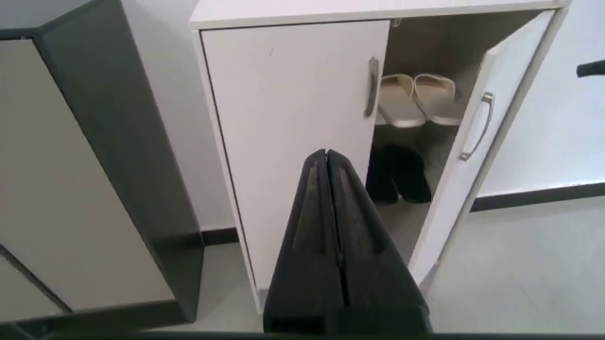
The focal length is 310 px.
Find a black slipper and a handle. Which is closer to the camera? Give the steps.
Black slipper: pixel (406, 163), depth ≈ 73.2 cm
Handle: pixel (374, 64), depth ≈ 42.2 cm
Compare the depths: 42.2 < 73.2
Closer to the camera: handle
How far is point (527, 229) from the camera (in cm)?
101.5
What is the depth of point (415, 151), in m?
0.746
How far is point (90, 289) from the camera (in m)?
0.647
